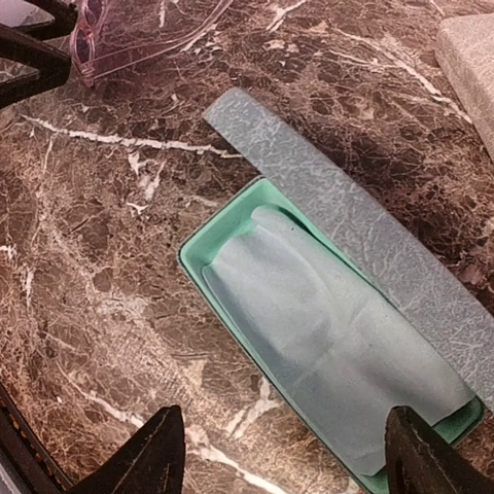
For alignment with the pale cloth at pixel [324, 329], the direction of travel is right.
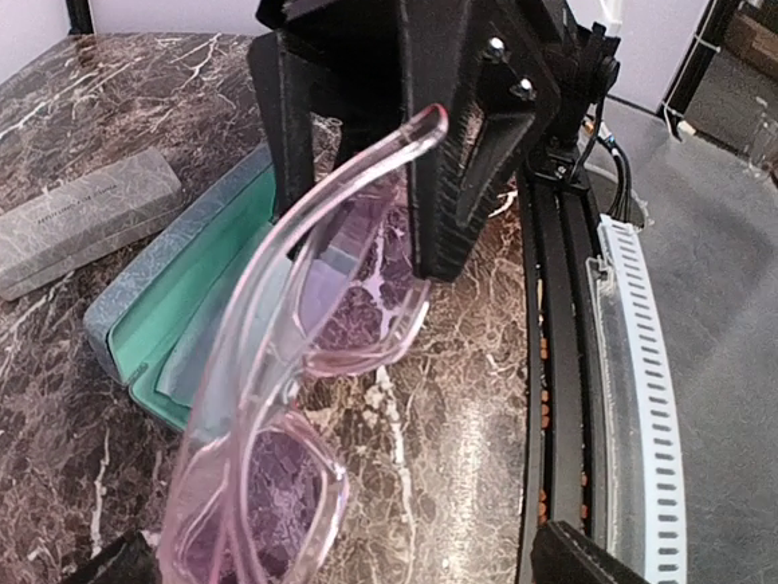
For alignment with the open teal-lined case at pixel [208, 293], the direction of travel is left.
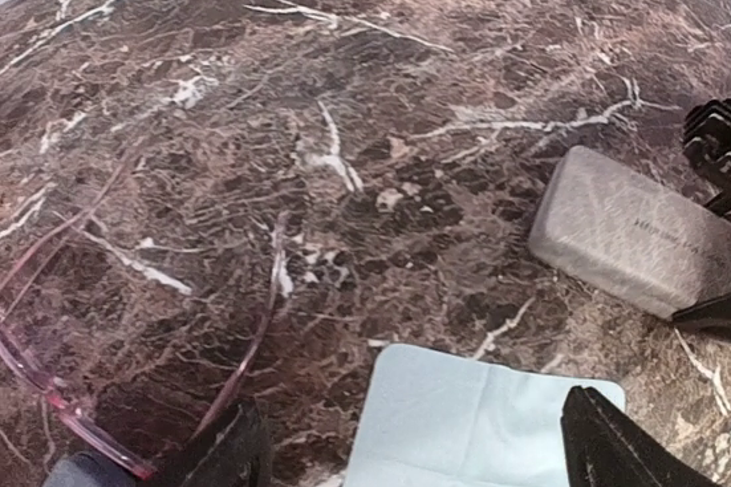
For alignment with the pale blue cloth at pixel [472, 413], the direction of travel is right.
